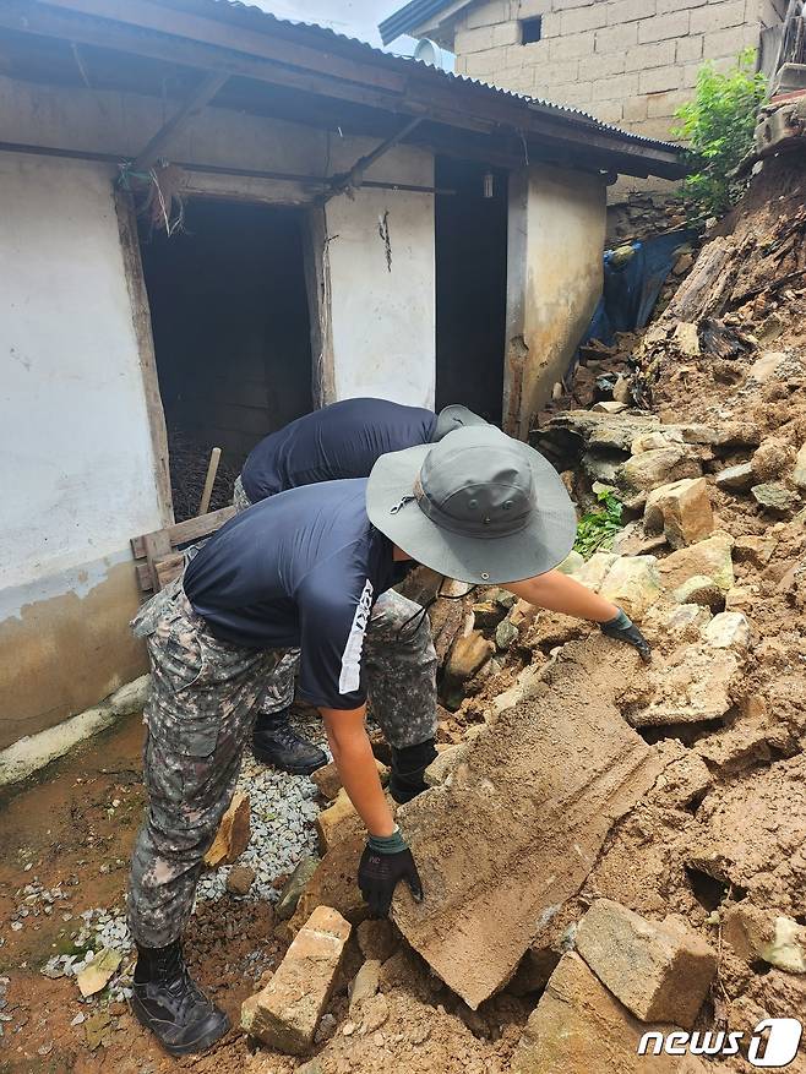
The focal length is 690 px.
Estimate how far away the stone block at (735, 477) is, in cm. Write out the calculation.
Edges: (715, 477), (755, 477)
Real size ≈ 22.5 cm
Apparent size = 755 - 715 = 40 px
Depth = focal length × real size / apparent size = 690 × 22.5 / 40 = 388.1 cm
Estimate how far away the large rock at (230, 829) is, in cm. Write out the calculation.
Edges: (245, 793), (210, 868)
Real size ≈ 38.6 cm
Apparent size = √((245 - 210)² + (868 - 793)²) = 83 px
Depth = focal length × real size / apparent size = 690 × 38.6 / 83 = 320.9 cm
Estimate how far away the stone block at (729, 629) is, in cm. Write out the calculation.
Edges: (702, 634), (751, 634)
Real size ≈ 19.2 cm
Apparent size = 751 - 702 = 49 px
Depth = focal length × real size / apparent size = 690 × 19.2 / 49 = 270.4 cm
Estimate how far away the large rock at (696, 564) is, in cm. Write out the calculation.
Edges: (658, 563), (733, 563)
Real size ≈ 36.0 cm
Apparent size = 733 - 658 = 75 px
Depth = focal length × real size / apparent size = 690 × 36.0 / 75 = 331.2 cm
